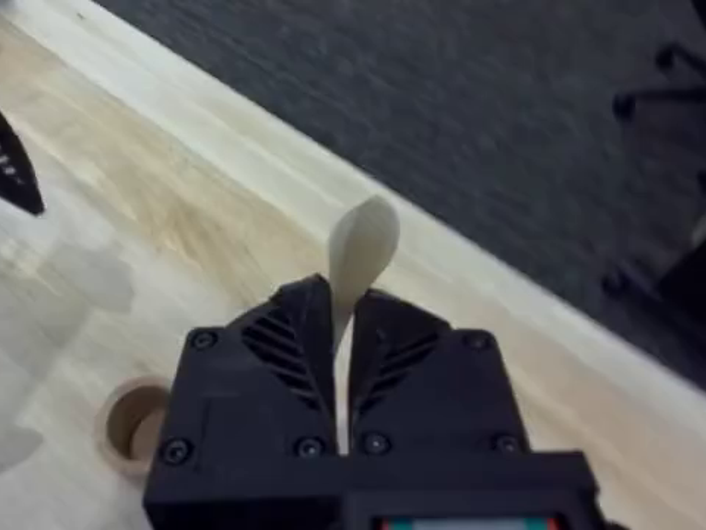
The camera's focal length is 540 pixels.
Has pixel (22, 92) got more than 16 in of space between it and the camera? Answer yes or no. yes
Has pixel (156, 71) got more than 42 in of space between it and the camera? Answer yes or no. no
Has pixel (150, 86) got more than 38 in of space between it and the camera? Answer yes or no. no
Has pixel (412, 52) got more than 100 in of space between it and the camera? Answer yes or no. no
Has pixel (550, 43) got more than 100 in of space between it and the camera? Answer yes or no. no
Has pixel (592, 69) got more than 40 in of space between it and the camera? Answer yes or no. yes
